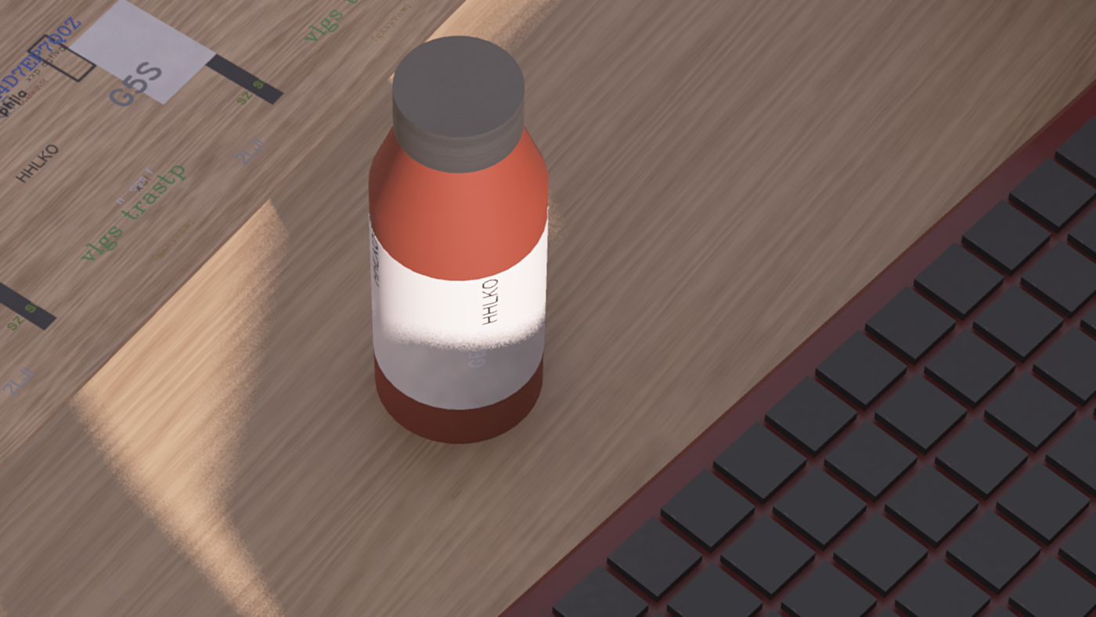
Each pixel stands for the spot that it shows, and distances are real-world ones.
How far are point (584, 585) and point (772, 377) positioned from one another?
78 millimetres

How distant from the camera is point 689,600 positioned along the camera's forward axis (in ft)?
2.87

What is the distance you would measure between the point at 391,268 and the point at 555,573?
8.2 cm

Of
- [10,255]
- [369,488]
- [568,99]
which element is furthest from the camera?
[10,255]

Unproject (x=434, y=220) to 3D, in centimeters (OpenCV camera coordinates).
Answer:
(-2.6, -2.0, 85.4)

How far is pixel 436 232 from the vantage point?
855 millimetres

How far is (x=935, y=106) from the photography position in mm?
988

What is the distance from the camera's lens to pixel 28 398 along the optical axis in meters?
1.88

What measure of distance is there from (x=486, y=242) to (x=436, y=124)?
0.04 metres

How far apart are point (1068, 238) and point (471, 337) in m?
0.16

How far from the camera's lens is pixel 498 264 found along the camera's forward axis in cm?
86.5

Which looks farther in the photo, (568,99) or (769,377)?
(568,99)

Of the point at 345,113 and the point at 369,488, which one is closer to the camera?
the point at 369,488

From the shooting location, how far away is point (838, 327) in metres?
0.93

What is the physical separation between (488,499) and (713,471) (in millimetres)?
56

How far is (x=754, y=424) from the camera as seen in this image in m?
0.90

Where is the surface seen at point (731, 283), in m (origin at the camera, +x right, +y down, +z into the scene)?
(0.047, -0.006, 0.951)

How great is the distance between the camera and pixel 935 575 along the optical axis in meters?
0.88

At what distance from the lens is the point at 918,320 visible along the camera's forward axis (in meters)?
0.92

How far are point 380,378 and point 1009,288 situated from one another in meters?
0.16

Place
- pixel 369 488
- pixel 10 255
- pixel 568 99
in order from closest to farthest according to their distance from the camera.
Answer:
pixel 369 488, pixel 568 99, pixel 10 255

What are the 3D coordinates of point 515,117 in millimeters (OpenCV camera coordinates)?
(-7, -43, 840)

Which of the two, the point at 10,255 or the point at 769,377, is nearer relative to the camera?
the point at 769,377
